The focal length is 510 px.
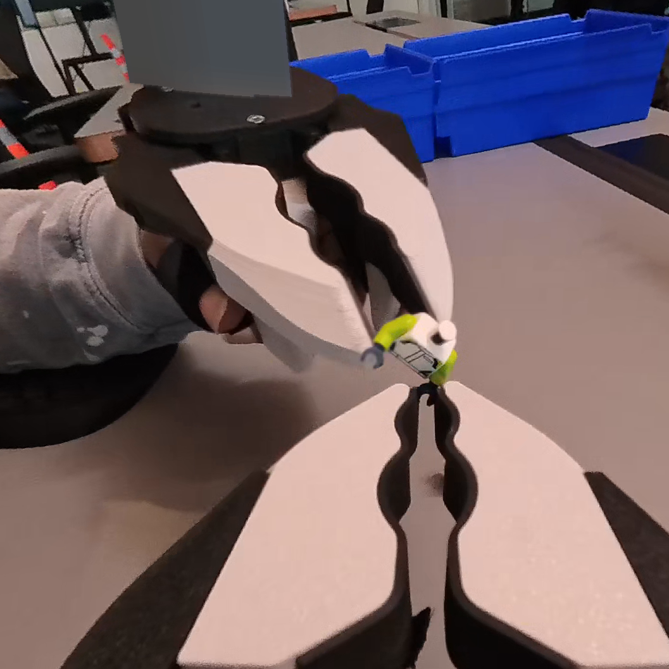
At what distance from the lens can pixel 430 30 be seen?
1242mm

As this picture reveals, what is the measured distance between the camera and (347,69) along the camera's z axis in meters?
0.791

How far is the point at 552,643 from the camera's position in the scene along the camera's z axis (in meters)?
0.056

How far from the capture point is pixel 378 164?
0.581ft

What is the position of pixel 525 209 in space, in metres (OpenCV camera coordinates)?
(0.188, -0.117, 0.491)

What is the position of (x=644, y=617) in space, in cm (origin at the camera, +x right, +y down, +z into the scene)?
(4.2, 3.8, 5.7)

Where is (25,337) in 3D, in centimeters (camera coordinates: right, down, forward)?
(-17.3, 0.7, 34.0)

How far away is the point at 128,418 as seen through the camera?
0.343m

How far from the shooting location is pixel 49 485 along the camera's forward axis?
12.02 inches

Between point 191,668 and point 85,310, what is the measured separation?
286 mm

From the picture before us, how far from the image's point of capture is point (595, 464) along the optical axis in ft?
0.722

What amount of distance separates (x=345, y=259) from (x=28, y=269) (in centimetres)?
20.7

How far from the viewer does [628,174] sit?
51.3 cm

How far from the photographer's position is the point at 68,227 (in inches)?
12.20
